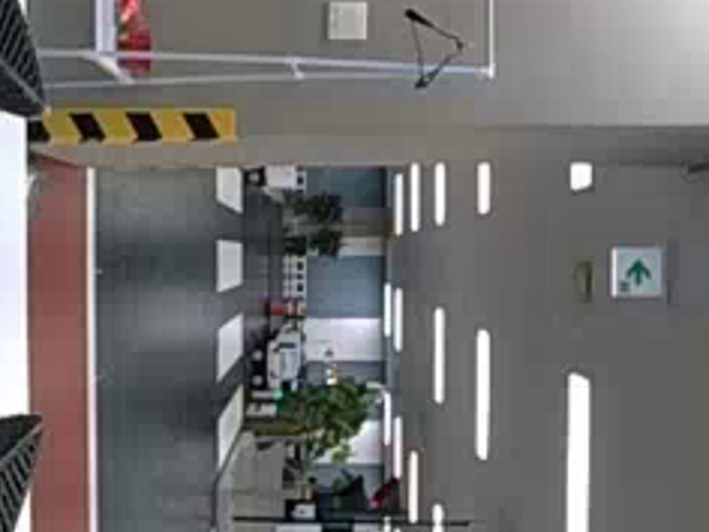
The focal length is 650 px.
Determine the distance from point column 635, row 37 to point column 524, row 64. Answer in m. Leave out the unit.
0.36
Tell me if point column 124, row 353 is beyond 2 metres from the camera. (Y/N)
Y
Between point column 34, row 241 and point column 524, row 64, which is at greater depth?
point column 34, row 241
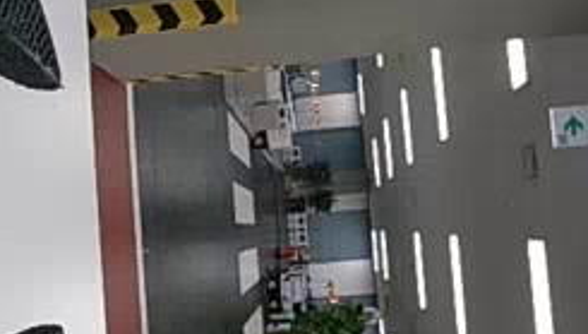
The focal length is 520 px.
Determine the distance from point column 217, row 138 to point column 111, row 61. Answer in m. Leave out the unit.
3.39
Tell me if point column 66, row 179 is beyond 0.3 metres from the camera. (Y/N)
Y
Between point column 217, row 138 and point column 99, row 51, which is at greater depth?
point column 217, row 138
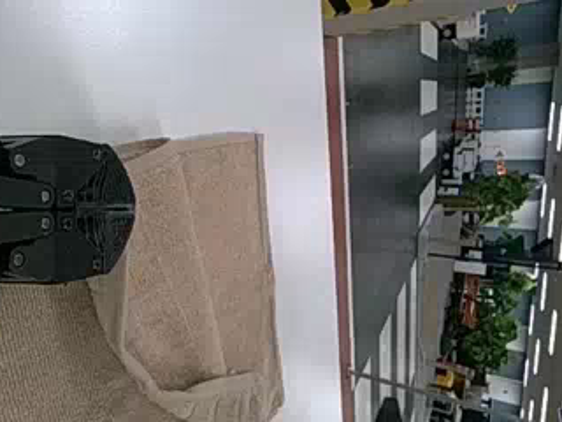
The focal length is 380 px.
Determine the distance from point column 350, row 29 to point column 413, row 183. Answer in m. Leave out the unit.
3.85
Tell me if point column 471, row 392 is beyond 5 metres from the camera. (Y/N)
Y
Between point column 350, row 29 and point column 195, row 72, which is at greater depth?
point column 350, row 29
